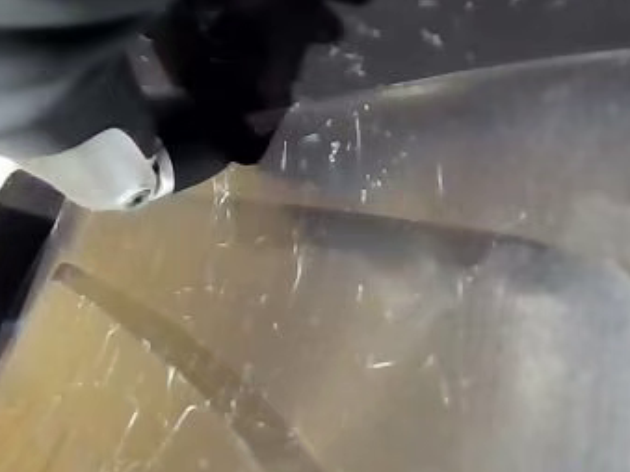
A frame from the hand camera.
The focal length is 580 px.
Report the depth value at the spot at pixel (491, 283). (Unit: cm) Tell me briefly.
Close to 7.8 cm.
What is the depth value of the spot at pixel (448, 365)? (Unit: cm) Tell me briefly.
Depth: 8.0 cm.
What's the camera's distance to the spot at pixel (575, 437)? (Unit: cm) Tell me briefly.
Roughly 6.8 cm.
